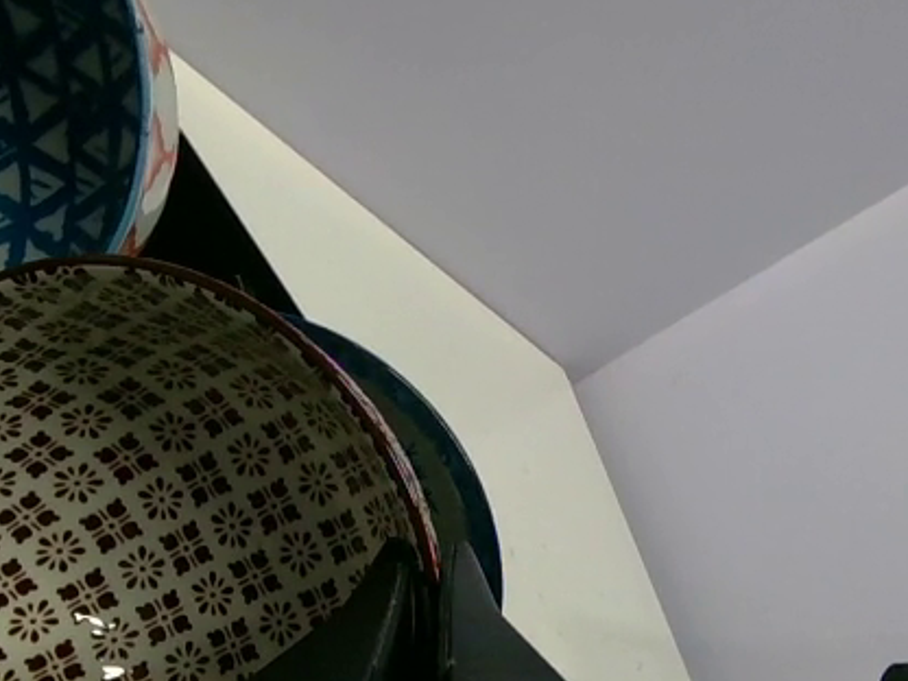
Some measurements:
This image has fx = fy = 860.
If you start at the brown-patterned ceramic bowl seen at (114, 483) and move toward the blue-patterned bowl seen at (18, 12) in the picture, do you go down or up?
up
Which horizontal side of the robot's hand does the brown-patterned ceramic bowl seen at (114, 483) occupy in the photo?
left
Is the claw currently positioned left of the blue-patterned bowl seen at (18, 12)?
No
